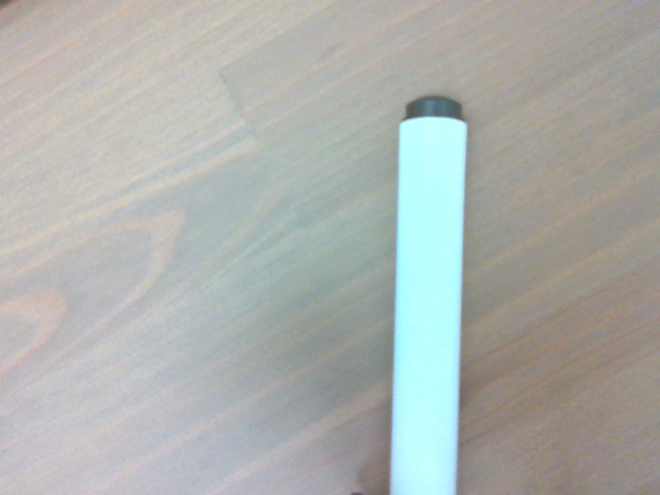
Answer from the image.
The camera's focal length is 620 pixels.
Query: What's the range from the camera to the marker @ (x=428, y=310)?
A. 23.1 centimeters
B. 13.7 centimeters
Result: B. 13.7 centimeters
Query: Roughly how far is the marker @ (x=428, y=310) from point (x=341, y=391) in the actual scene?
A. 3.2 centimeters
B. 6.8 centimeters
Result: A. 3.2 centimeters
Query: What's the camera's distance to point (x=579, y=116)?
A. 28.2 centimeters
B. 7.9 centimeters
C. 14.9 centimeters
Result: C. 14.9 centimeters
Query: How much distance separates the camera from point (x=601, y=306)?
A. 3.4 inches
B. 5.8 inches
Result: B. 5.8 inches
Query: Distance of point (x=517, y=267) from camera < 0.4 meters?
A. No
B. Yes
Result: B. Yes
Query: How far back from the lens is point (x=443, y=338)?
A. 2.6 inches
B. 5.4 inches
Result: B. 5.4 inches
